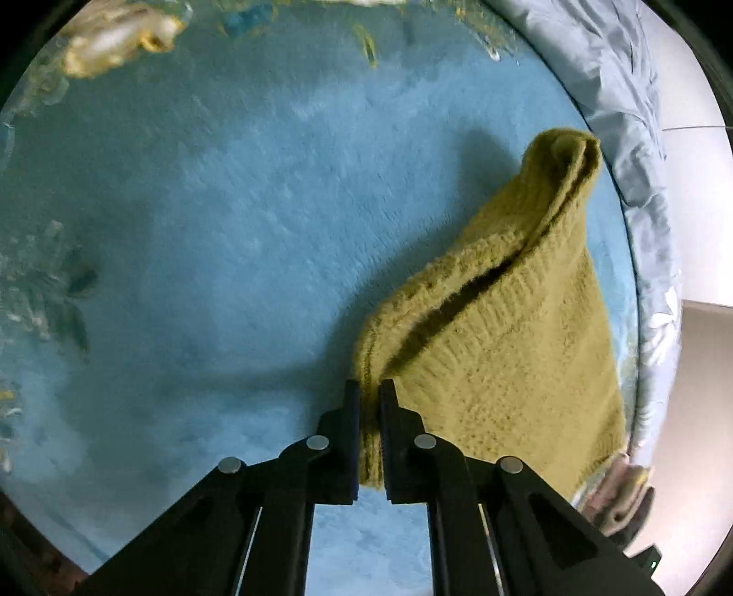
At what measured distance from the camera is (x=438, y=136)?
0.514ft

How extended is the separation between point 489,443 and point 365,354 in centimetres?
12.7

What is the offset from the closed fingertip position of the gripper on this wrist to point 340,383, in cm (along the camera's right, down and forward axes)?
(-1.3, 0.2, 1.7)

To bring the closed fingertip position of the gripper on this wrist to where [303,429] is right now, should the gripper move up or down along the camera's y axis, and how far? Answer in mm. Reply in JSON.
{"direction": "down", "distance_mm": 28}

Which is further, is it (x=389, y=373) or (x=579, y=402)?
(x=579, y=402)

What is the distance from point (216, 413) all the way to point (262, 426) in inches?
1.00

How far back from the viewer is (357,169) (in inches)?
5.50

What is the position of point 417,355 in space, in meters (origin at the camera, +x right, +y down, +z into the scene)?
(0.027, 0.022, 0.143)

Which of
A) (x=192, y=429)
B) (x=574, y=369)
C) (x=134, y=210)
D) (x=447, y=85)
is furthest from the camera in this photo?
(x=574, y=369)

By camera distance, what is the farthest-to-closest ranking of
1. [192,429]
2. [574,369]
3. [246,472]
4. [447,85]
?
[574,369], [447,85], [192,429], [246,472]

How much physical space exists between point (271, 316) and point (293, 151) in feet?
0.283

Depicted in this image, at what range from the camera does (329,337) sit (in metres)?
0.143

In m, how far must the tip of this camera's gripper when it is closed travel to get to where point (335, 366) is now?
0.022

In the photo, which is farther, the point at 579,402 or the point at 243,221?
the point at 579,402

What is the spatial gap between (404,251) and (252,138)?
0.105m

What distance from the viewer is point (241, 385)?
0.419ft

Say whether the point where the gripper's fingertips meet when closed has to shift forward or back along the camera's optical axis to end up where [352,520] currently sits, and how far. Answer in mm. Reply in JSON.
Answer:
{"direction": "forward", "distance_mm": 29}

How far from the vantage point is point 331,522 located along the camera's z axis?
15.4cm

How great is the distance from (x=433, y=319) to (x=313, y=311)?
0.062 m

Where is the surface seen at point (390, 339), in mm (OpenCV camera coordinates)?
(12, 13, 137)

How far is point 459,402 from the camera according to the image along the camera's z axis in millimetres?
161

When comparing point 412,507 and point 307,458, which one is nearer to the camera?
point 307,458

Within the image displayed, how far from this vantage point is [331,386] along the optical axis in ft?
0.478

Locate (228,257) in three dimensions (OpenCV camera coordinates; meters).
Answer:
(-0.065, -0.027, 0.120)

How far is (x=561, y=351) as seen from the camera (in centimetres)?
20.4

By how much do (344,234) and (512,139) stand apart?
0.594 feet

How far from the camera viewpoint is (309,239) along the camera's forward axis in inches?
5.29
